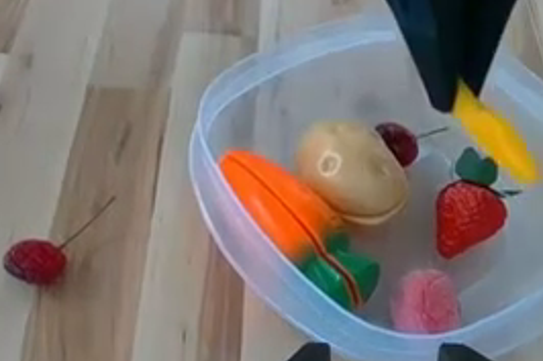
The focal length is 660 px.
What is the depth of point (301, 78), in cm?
37.2
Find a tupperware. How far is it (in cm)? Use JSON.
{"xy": [337, 74], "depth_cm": 37.9}
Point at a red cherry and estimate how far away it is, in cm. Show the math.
Location: (33, 258)
Endpoints: (5, 262), (66, 262)
Apparent size = 66 - 5 = 61 px
Real size ≈ 2.4 cm
Distance = focal length * real size / apparent size = 660 * 2.4 / 61 = 26.0 cm
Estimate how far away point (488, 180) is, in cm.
30.8
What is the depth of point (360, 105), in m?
0.368
